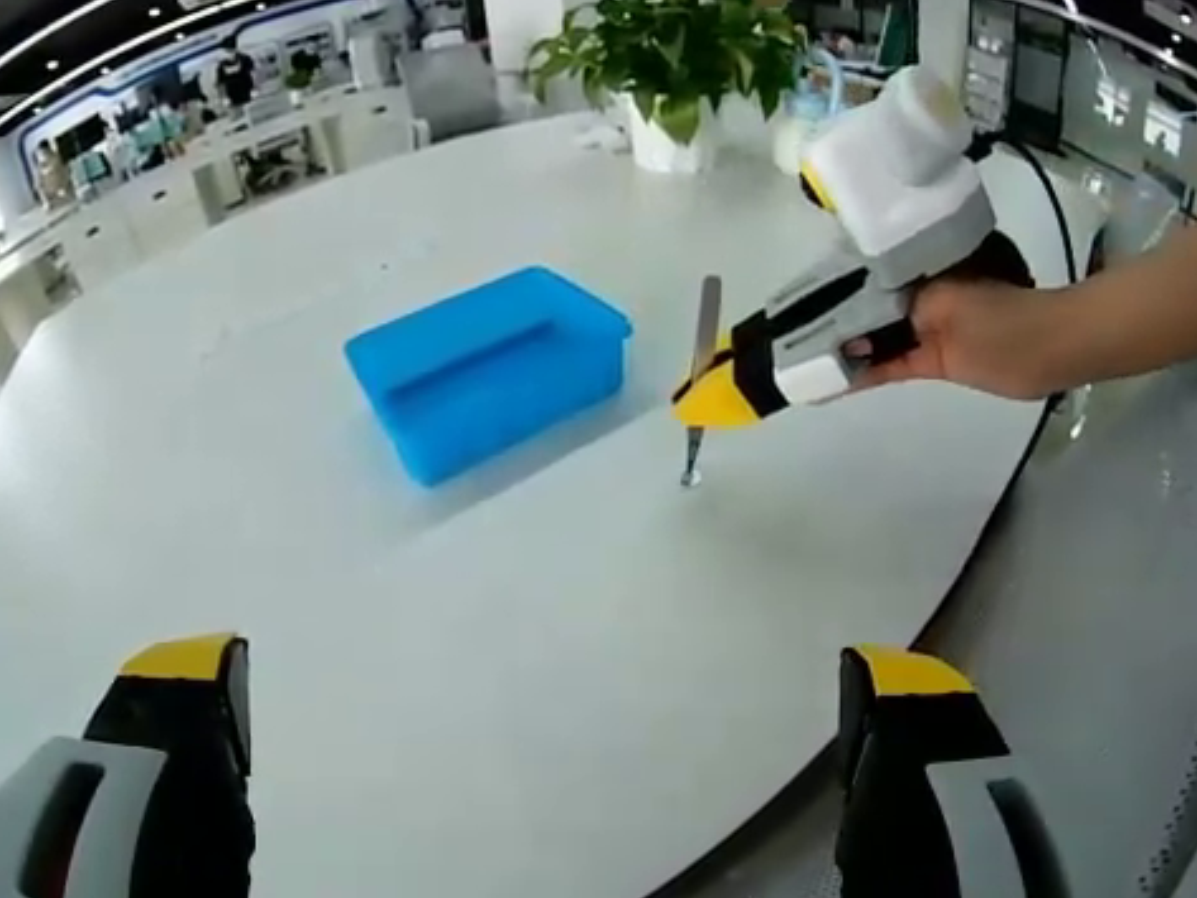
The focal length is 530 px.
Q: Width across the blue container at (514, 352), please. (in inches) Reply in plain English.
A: Edge to edge, the blue container at (514, 352) spans 7.1 inches.
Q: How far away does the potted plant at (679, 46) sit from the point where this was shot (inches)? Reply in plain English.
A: In camera coordinates, the potted plant at (679, 46) has a depth of 21.4 inches.
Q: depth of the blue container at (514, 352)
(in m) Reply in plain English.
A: The blue container at (514, 352) sits 0.416 meters from the camera.
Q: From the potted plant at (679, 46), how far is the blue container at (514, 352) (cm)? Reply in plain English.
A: The segment joining the potted plant at (679, 46) and the blue container at (514, 352) has a length of 45.2 centimeters.
